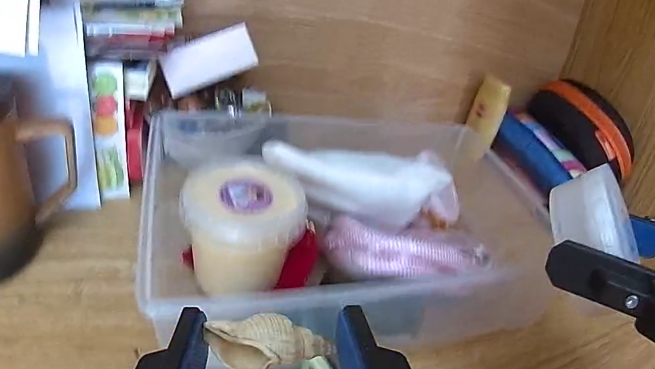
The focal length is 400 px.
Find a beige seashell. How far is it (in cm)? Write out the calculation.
Pixel: (261, 341)
Edges: (264, 313), (271, 365)
Apparent size = sqrt((271 - 264)**2 + (365 - 313)**2) = 52 px
Real size ~ 1.6 cm
Depth = focal length * real size / apparent size = 400 * 1.6 / 52 = 12.3 cm
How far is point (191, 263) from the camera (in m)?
0.255
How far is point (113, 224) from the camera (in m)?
0.278
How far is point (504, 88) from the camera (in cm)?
37.7
